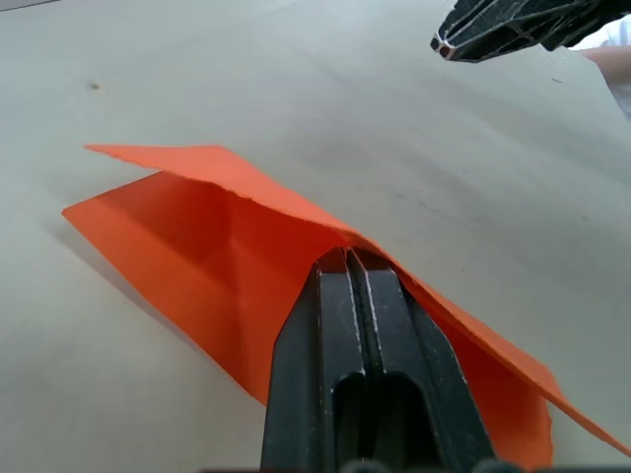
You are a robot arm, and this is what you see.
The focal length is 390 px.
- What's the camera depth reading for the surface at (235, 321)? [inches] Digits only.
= 4.6
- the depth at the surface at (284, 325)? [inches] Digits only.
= 2.7
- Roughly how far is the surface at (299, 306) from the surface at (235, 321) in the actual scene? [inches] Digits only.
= 2.1
